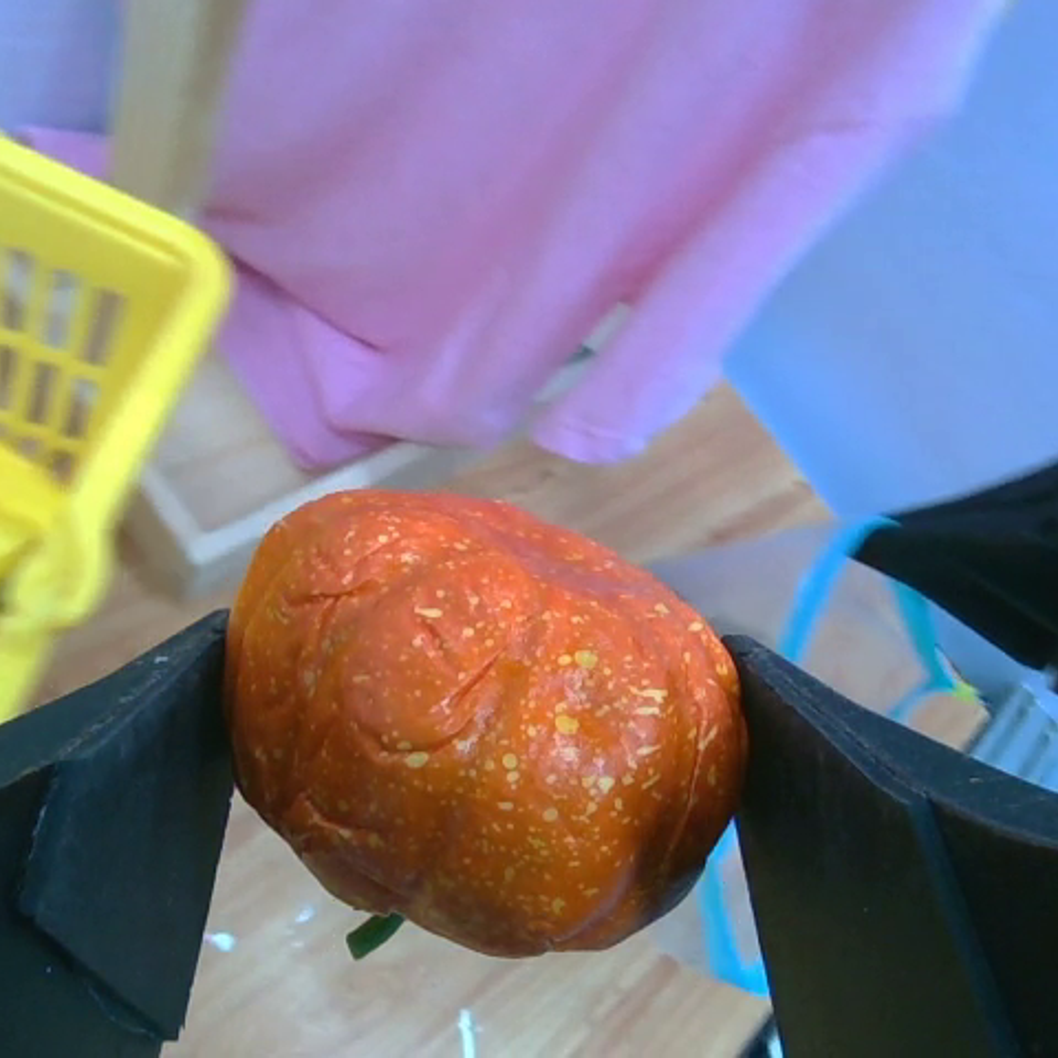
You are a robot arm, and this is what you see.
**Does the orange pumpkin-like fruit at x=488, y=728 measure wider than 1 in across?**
Yep.

